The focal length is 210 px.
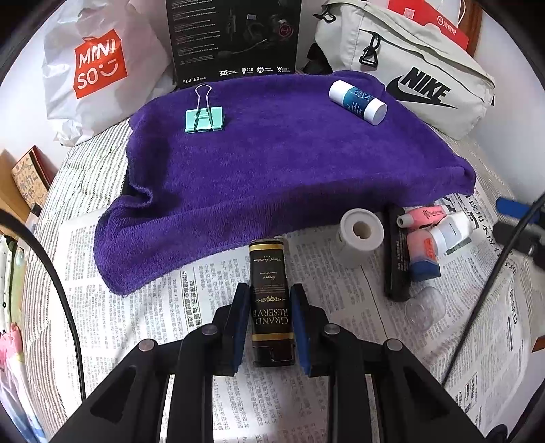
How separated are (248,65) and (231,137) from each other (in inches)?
8.18

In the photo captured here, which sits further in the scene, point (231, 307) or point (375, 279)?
point (375, 279)

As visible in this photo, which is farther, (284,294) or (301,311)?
(284,294)

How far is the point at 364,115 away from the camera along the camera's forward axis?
210 mm

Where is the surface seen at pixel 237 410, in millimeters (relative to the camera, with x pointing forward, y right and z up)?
(88, -18, -99)

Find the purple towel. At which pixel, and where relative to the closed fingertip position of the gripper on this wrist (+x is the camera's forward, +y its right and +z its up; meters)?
(289, 170), offset (0.040, 0.017, 0.091)

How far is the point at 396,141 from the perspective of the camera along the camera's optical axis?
206mm

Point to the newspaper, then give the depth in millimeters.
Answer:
[176,306], 120 millimeters

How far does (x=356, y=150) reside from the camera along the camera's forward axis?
189 millimetres

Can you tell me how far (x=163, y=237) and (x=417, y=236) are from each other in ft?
0.536

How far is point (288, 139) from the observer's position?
0.191 metres

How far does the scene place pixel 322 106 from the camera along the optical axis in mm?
231

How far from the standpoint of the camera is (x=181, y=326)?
0.114m

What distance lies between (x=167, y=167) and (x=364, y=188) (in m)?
0.167

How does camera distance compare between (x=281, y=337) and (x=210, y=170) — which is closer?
(x=281, y=337)

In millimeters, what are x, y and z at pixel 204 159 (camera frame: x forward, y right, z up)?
(177, -59, 71)

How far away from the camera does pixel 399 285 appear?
117 millimetres

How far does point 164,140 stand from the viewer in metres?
0.186

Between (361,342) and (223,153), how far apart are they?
7.11 inches
